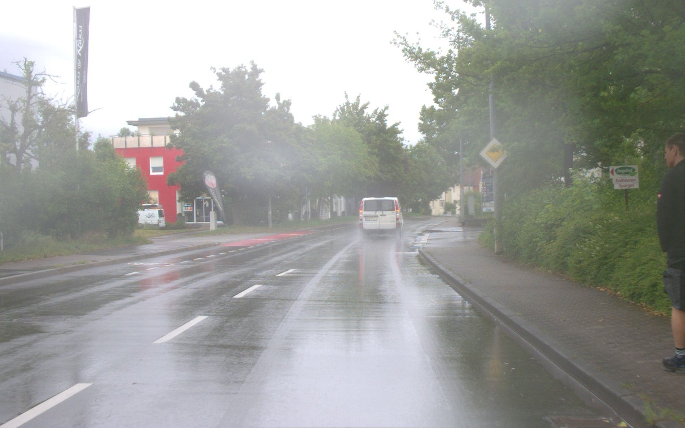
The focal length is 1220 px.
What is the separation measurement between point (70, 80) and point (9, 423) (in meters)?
28.4

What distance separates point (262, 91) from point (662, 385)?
60279mm

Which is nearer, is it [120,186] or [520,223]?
[520,223]

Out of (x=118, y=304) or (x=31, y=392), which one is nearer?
(x=31, y=392)

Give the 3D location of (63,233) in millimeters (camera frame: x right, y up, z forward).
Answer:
(-8253, -716, 36459)

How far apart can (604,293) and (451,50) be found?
16226 mm

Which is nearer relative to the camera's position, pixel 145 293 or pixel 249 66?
pixel 145 293

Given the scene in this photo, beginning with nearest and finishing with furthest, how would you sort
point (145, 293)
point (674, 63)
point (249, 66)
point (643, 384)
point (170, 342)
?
point (643, 384), point (170, 342), point (674, 63), point (145, 293), point (249, 66)

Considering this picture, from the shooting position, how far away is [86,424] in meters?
8.36

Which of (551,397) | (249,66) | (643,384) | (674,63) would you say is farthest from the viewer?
(249,66)

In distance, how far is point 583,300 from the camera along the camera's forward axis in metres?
17.3

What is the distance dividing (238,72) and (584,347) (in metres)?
59.3

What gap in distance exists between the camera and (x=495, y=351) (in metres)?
30.9

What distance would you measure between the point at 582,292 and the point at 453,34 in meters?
16.1

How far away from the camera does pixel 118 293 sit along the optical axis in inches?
1508

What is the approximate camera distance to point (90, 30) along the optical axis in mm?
38826

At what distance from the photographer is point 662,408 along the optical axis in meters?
8.16

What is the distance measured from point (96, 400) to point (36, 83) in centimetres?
2706

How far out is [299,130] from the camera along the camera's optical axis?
69478 millimetres

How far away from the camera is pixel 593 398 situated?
9.63m

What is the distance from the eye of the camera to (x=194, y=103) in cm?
7026

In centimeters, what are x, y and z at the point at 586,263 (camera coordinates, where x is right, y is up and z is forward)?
(417, -91, 2068)

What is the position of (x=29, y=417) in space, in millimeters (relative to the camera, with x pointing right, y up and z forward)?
(-2127, -1414, 8362)
